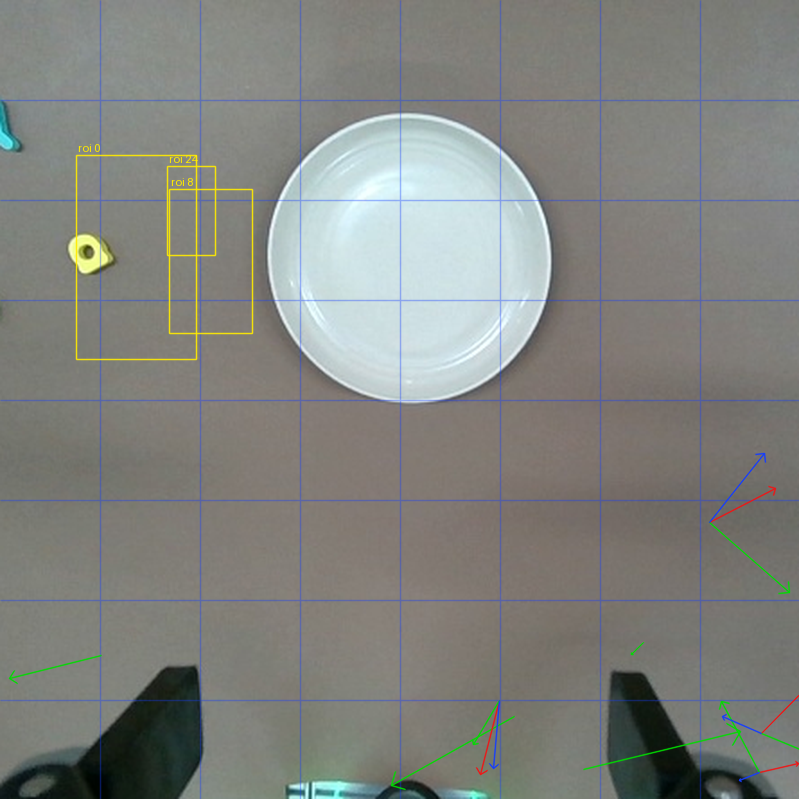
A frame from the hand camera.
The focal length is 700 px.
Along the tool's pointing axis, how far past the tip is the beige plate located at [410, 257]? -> 36.1 centimetres.
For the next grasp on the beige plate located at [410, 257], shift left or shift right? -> Left.
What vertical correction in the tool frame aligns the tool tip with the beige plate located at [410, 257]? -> Up by 14.7 centimetres.
